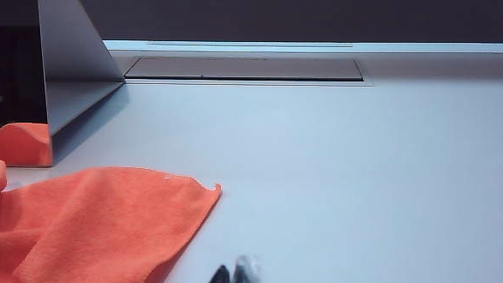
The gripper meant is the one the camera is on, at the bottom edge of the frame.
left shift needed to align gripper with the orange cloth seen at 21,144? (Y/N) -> Y.
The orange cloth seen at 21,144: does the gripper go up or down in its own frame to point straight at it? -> Down.
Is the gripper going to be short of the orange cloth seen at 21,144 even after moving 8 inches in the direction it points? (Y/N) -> Y.
